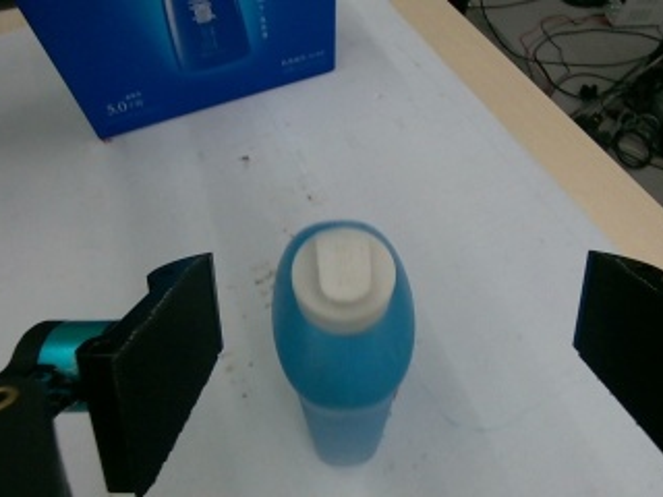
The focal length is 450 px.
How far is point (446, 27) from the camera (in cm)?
56.3
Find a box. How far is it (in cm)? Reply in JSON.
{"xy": [156, 59], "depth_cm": 38.8}
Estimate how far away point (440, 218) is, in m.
0.387
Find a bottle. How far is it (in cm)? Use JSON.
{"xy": [342, 311], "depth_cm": 13.2}
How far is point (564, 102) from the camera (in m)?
1.429
